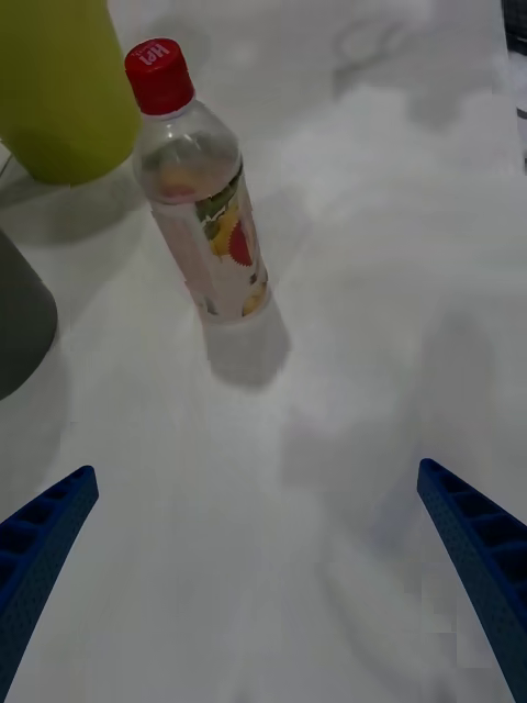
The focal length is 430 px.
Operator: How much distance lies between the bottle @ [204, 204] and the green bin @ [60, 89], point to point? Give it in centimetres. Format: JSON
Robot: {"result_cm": 27.6}
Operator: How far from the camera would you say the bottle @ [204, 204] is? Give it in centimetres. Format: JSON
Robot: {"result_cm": 26.2}
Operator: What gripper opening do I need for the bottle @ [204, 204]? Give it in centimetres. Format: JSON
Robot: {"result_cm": 6.3}
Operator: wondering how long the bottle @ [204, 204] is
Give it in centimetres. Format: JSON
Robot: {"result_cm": 20.2}
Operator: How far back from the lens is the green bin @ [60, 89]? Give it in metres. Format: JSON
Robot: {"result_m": 0.414}
